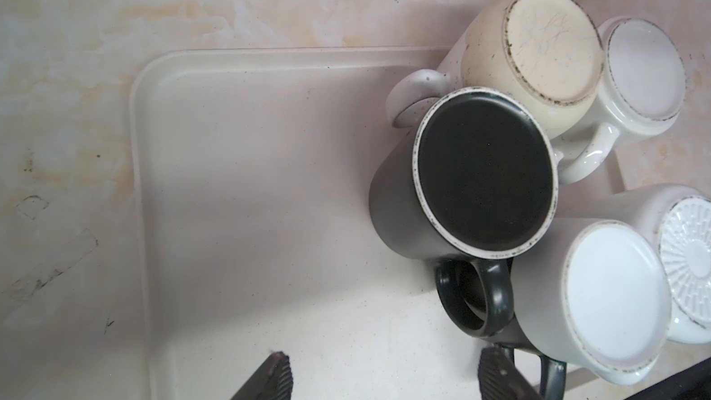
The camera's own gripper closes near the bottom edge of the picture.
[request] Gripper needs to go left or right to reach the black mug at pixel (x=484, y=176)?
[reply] Right, as far as I can tell.
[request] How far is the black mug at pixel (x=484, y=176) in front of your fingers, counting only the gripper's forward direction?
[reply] The black mug at pixel (x=484, y=176) is 2.9 in ahead.
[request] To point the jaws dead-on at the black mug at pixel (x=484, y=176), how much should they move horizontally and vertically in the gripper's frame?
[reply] The in-plane displacement from the gripper axis to the black mug at pixel (x=484, y=176) amounts to 2.0 in to the right and 1.2 in up.
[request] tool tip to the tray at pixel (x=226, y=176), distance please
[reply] 6.5 in from the fingertips.
